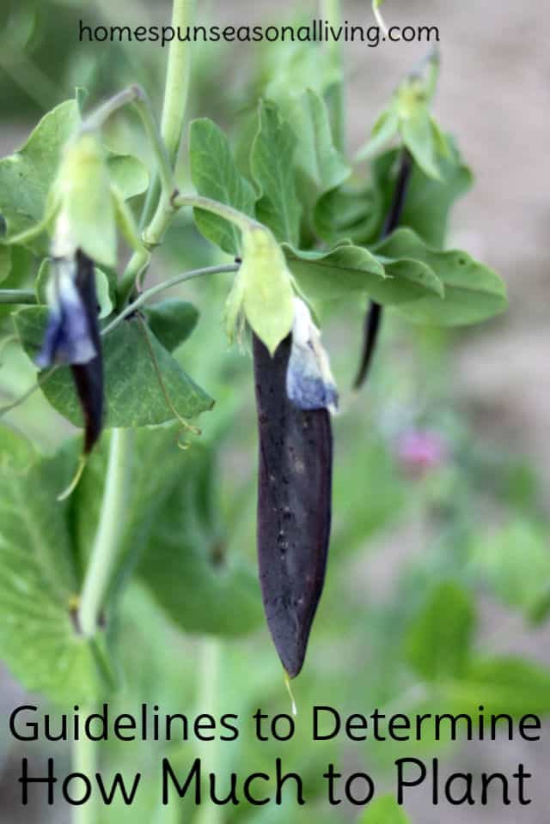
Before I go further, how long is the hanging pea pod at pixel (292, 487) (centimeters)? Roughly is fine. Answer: I make the hanging pea pod at pixel (292, 487) about 7 cm.
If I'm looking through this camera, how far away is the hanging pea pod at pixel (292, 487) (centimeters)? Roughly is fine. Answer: It's 29 cm away.
